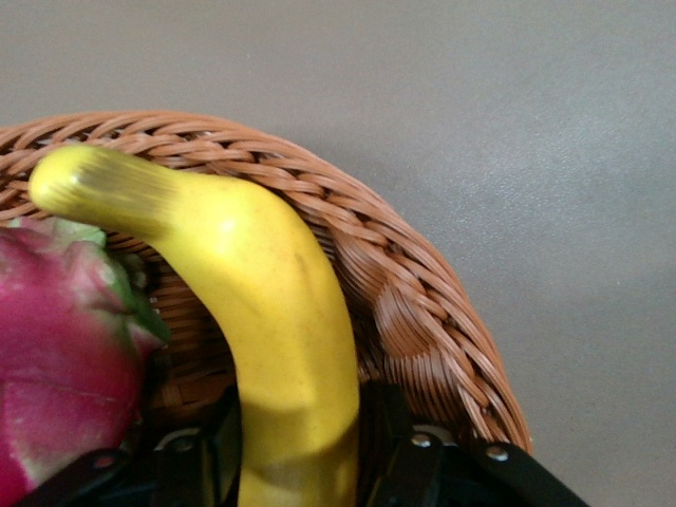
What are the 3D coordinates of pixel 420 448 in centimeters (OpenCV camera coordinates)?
(2.2, 5.3, 11.0)

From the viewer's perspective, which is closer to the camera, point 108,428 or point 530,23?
point 108,428

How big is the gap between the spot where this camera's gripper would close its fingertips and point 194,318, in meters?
0.06

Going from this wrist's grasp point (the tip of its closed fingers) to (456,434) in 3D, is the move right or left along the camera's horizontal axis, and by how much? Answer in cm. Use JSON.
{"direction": "right", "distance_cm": 4.7}

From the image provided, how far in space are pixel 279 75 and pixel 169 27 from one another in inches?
2.35

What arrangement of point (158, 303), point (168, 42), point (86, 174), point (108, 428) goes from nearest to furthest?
point (86, 174) → point (108, 428) → point (158, 303) → point (168, 42)

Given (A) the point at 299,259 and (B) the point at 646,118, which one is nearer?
(A) the point at 299,259

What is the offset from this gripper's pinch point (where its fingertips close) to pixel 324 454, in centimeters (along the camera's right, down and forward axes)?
(0.6, 0.0, -4.3)

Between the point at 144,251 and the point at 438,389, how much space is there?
0.12 m

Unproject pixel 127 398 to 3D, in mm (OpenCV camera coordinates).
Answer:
(-71, 48, 136)

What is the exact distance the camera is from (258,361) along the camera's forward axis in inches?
4.70

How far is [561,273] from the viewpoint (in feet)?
0.59

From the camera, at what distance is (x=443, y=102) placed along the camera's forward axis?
0.19 metres

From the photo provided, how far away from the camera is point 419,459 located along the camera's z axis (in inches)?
4.10

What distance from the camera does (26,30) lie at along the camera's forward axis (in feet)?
0.66

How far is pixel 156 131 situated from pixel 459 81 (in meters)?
0.13

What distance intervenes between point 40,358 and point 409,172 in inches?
5.97

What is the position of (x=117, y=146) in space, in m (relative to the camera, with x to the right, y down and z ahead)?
(-0.069, -0.034, 0.126)

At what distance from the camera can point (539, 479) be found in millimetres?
96

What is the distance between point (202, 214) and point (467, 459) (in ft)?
0.32

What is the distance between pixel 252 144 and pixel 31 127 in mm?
74

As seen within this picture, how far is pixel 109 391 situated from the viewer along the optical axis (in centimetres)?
12.7

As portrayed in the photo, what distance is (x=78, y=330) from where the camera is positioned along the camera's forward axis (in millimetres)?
123

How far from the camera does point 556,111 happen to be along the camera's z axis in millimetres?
183

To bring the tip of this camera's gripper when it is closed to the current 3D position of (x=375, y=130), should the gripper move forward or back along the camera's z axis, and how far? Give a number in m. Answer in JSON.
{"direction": "forward", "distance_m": 0.024}

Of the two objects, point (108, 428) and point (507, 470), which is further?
point (108, 428)

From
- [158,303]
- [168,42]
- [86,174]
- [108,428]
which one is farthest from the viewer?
[168,42]
